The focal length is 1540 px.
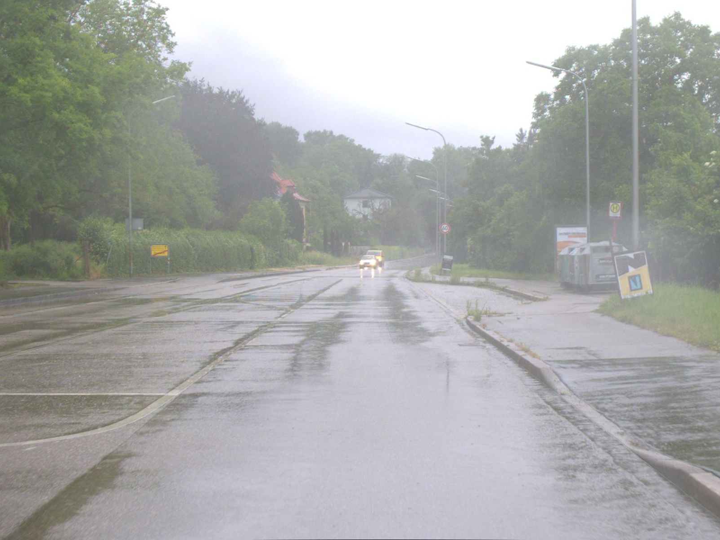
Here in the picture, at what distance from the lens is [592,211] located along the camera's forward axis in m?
71.0

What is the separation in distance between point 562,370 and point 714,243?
2872 cm

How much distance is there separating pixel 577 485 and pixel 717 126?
5399 cm

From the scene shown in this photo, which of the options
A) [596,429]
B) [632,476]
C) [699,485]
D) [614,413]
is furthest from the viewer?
[614,413]

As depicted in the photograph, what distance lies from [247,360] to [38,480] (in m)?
8.84

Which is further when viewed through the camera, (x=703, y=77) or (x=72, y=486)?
(x=703, y=77)

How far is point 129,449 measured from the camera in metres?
11.3

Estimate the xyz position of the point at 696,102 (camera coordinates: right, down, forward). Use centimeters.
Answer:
(1596, -790, 7293)

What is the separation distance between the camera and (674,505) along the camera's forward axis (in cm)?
894

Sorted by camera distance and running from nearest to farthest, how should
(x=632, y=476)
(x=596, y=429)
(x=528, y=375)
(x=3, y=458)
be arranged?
(x=632, y=476), (x=3, y=458), (x=596, y=429), (x=528, y=375)

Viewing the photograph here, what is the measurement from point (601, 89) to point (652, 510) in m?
67.3

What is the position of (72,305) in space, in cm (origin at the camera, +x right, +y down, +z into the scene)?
(-206, 26, 1109)

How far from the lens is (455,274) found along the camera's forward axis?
77.2m

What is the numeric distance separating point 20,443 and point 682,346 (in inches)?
419

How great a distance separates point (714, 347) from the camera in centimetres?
1922

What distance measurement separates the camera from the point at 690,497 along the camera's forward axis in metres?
9.29

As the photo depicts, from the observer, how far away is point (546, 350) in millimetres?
19569

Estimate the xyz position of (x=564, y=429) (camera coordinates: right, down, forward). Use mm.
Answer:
(1664, 1291, 12533)

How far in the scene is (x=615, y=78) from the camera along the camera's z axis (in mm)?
70157

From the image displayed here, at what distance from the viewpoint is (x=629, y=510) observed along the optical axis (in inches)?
348

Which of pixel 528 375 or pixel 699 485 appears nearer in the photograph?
pixel 699 485

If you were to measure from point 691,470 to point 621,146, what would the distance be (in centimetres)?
6187

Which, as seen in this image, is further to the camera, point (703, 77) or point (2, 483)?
point (703, 77)
